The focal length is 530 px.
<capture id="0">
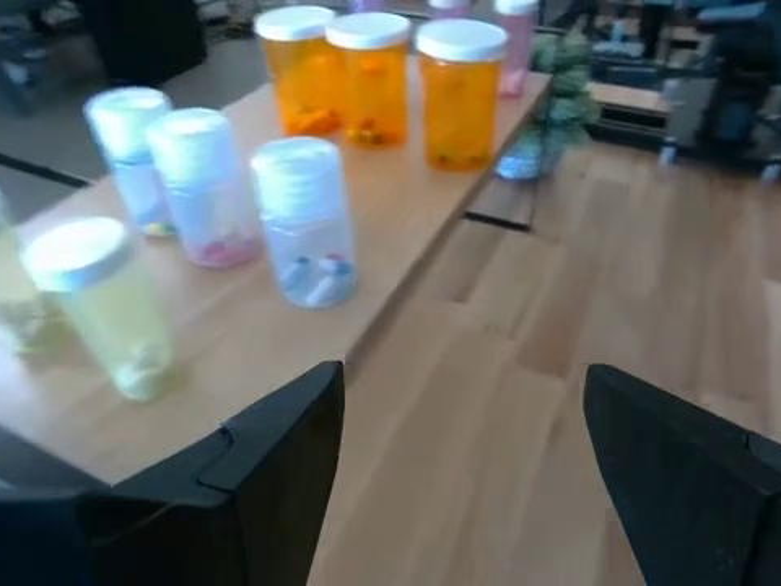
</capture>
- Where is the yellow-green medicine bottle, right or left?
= left
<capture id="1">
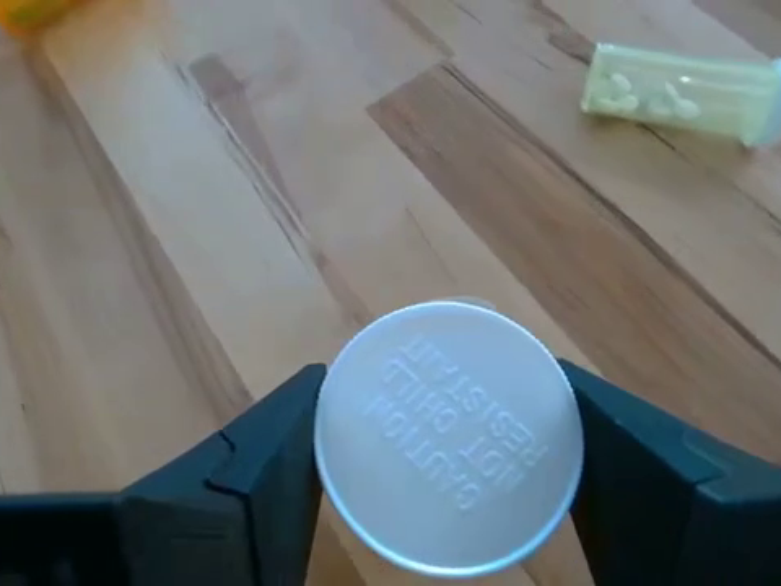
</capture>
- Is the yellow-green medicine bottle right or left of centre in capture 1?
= right
